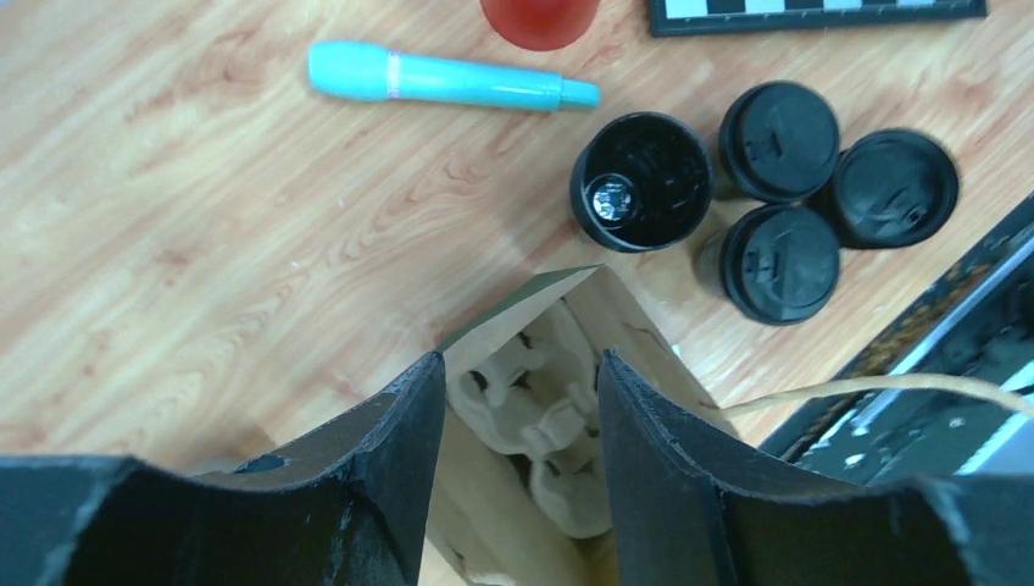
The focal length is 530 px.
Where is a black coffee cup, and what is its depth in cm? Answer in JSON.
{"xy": [644, 173], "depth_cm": 40.8}
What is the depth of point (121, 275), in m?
0.43
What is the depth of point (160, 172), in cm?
43.4
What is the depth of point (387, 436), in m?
0.09
